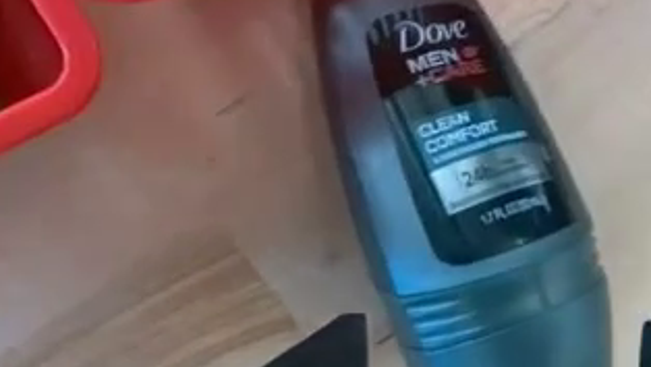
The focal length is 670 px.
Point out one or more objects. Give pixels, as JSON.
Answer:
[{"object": "dark grey Dove roll-on deodorant", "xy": [471, 212]}]

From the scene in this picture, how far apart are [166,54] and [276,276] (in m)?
0.06

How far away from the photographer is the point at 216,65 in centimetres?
16.3

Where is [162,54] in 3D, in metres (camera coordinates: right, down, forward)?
(-0.035, -0.029, 0.162)

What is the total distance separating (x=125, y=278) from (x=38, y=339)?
0.02m

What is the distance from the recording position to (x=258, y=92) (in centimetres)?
16.4

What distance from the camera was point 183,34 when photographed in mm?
162

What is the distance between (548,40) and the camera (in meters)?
0.17

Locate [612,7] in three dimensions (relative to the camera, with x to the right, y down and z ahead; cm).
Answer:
(7.4, -4.6, 16.6)

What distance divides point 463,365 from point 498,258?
21mm

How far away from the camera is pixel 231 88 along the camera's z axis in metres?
0.16

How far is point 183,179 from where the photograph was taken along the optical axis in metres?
0.16

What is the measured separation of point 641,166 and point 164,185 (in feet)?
0.39

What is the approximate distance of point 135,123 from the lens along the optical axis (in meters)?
0.16

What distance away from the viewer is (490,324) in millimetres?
119
